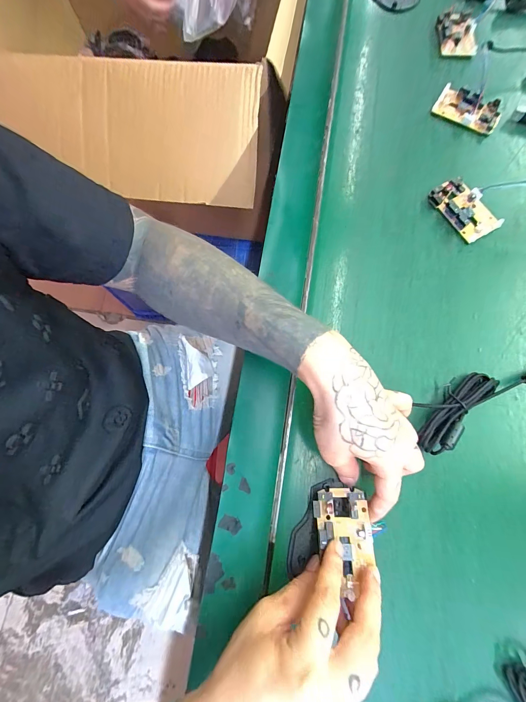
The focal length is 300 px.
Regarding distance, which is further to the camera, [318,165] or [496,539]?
[318,165]

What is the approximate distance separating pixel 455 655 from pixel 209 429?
35.4 centimetres

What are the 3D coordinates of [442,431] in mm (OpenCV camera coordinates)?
(166, 74, 279)

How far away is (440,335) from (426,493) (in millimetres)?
160

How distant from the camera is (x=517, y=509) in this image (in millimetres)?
283

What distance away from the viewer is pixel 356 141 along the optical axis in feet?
1.262

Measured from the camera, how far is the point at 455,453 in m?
0.283

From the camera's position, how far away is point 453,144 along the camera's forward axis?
38.8 cm

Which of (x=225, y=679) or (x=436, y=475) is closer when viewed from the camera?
(x=225, y=679)

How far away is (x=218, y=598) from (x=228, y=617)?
0.016 m

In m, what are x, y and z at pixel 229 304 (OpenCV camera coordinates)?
(-0.028, -0.038, 0.247)

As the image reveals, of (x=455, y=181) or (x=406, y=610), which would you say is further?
(x=455, y=181)

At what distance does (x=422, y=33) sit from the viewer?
0.434 meters

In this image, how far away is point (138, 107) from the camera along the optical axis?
508 mm

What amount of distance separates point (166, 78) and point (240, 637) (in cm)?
67.2

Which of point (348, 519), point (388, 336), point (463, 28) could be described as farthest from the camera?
point (463, 28)

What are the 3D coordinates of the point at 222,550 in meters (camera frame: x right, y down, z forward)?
(-0.036, 0.178, 0.269)

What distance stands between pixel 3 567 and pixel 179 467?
0.751ft

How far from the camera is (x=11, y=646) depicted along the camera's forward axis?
0.900 m

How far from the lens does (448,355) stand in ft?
1.032

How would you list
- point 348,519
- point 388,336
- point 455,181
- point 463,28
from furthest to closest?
point 463,28, point 455,181, point 388,336, point 348,519

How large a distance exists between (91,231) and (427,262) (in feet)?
1.106

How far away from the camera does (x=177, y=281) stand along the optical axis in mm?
257
